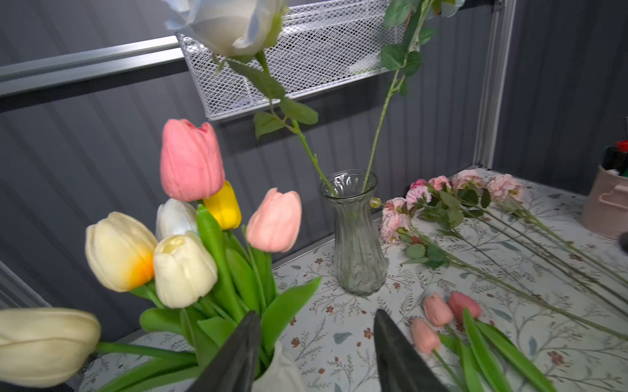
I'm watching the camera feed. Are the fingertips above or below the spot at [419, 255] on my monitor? Below
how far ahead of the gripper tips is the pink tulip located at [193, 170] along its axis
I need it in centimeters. Roughly 5.6 centimeters
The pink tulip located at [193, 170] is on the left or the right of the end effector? Left
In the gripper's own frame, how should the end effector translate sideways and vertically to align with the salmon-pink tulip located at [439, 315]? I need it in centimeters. 19.3 centimeters right, 21.8 centimeters down
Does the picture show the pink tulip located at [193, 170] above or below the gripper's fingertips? Above
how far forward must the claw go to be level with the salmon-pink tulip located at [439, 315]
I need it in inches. Roughly 6.3 inches
